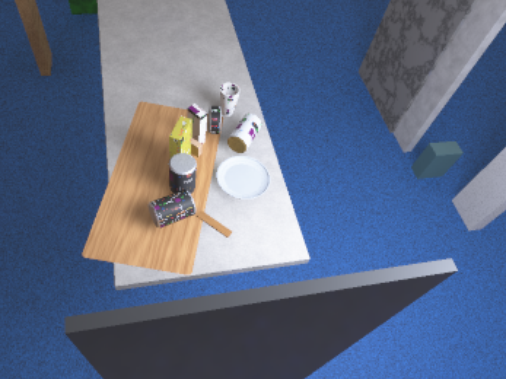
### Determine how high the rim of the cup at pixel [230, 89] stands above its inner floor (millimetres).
94 millimeters.

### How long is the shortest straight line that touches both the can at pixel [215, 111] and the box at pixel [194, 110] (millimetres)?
19 millimeters.

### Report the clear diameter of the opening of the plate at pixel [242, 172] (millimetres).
155 millimeters.

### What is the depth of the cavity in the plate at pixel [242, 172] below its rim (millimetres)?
10 millimeters.

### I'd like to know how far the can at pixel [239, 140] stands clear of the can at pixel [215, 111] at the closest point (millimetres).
36 millimeters.

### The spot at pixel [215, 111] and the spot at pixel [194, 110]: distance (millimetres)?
84 millimeters.

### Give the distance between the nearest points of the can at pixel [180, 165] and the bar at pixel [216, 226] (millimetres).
60 millimeters.

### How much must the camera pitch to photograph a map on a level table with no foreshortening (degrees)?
37 degrees.

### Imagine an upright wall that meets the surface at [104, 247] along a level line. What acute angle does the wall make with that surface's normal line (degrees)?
0 degrees.

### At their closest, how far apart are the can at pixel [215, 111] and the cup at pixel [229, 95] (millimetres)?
24 millimeters.

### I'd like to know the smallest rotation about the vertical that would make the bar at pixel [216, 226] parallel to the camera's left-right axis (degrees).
34 degrees.

